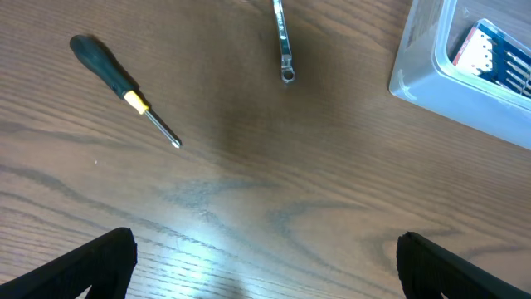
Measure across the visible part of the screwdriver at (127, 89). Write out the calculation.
Actual size ≈ 14.8 cm
Endpoints: (74, 36), (181, 143)
Size in pixels = √((181 − 74)² + (143 − 36)²) = 151 px
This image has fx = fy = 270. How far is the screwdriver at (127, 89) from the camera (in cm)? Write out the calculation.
Distance = focal length × actual size / size in pixels = 270 × 14.8 / 151 = 26.5 cm
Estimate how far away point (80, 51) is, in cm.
26.3
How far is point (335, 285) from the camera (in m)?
0.286
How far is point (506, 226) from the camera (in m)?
0.315
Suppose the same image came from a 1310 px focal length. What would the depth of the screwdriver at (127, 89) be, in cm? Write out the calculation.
Distance = focal length × actual size / size in pixels = 1310 × 14.8 / 151 = 128.4 cm
